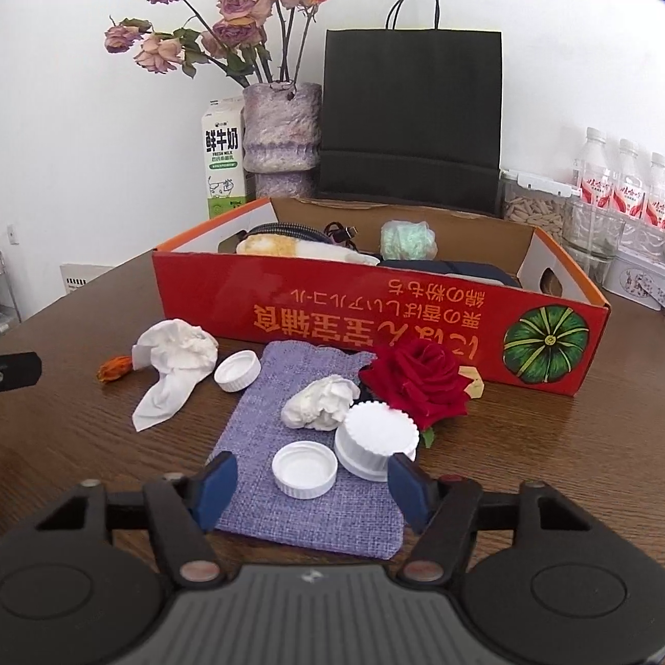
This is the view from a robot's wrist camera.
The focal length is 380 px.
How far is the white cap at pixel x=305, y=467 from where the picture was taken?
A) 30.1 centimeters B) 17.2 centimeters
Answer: B)
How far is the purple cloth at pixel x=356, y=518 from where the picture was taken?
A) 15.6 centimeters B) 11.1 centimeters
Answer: A)
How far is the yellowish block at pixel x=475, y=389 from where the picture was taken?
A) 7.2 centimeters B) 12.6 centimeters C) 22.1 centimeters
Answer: C)
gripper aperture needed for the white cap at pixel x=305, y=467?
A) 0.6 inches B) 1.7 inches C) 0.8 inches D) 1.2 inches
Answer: D)
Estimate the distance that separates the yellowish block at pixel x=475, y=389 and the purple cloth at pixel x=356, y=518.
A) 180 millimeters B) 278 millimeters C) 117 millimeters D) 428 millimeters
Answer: C)
